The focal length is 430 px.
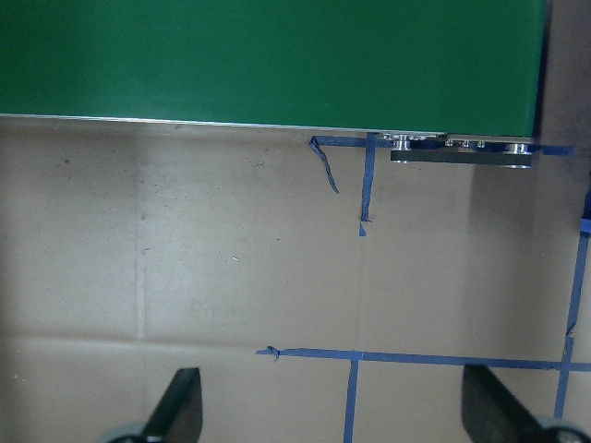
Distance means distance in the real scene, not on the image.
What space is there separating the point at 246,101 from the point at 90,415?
412 millimetres

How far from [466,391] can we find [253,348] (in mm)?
378

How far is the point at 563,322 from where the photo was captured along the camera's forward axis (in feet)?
1.57

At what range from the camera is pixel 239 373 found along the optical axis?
0.50 meters

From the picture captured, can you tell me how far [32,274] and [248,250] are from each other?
248 mm

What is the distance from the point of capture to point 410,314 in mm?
481

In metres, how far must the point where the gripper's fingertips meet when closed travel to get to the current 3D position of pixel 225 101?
0.29

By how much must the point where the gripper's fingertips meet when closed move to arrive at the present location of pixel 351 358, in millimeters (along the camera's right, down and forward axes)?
(50, 99, 330)

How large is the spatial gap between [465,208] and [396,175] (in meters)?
0.08

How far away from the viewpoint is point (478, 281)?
47.4cm

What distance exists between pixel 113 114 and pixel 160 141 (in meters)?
0.08

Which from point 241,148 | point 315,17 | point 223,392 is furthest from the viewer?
point 223,392

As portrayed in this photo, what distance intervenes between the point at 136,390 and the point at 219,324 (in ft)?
0.43

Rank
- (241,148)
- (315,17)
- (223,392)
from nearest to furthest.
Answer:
1. (315,17)
2. (241,148)
3. (223,392)

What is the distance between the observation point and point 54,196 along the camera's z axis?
473 mm

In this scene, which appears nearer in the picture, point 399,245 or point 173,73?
point 173,73

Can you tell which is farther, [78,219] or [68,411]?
[68,411]

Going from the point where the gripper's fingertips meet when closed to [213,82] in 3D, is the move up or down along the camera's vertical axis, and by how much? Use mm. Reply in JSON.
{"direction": "up", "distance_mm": 182}

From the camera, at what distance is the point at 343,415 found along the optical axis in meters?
0.50

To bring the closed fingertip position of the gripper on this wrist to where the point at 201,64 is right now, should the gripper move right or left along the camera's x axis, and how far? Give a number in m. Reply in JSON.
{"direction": "left", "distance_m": 0.097}

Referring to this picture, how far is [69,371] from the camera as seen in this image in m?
0.50

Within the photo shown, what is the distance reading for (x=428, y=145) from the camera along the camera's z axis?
0.40 m

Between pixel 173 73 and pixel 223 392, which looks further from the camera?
pixel 223 392

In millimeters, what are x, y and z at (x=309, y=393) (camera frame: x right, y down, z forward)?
(14, 199, 497)

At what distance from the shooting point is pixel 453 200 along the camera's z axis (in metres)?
0.46

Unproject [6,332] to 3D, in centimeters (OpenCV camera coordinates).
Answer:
(-33.9, 12.9, 49.7)

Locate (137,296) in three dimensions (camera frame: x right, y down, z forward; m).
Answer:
(-0.182, 0.085, 0.487)
